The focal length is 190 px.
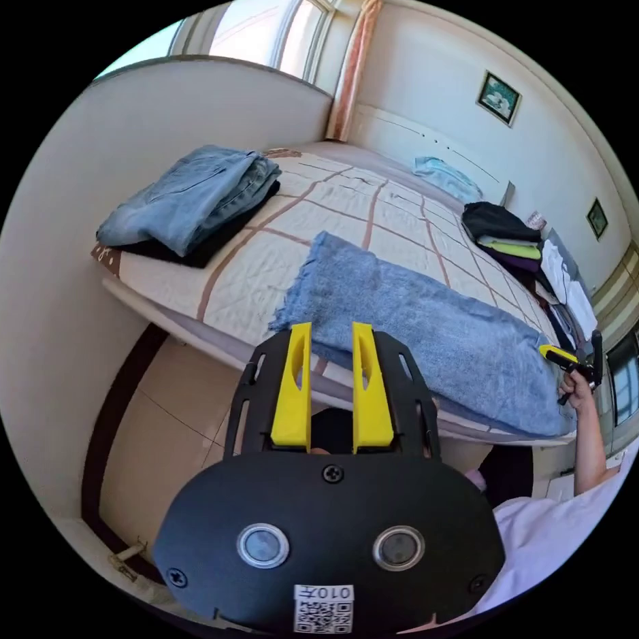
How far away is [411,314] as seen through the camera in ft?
1.112

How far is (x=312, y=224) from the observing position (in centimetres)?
47.7

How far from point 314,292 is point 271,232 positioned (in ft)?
0.713

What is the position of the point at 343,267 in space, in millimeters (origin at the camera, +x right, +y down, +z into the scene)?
(45, -100, 357)

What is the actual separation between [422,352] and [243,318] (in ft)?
1.048

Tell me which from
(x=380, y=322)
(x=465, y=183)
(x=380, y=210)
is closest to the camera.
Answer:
(x=380, y=322)

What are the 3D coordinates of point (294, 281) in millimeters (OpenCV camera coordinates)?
(-47, -71, 353)

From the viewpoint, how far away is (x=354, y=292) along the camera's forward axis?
33.6 centimetres

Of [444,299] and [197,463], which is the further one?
[197,463]

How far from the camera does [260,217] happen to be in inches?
18.05

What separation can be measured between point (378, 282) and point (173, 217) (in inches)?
16.61

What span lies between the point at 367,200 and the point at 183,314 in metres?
0.742

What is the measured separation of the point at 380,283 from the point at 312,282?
13.7cm

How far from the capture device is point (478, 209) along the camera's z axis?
0.846m

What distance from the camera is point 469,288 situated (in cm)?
47.7

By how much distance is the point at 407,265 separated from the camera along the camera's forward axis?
0.454 m

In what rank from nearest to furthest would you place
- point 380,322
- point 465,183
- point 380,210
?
point 380,322 < point 380,210 < point 465,183

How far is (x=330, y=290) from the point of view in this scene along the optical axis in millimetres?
328

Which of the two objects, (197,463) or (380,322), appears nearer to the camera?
(380,322)

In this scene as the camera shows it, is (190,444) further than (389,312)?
Yes

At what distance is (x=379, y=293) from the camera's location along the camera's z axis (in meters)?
0.348

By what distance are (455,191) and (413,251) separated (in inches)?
85.81

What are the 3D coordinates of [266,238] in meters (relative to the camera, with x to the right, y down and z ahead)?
(-0.121, -0.185, 0.407)
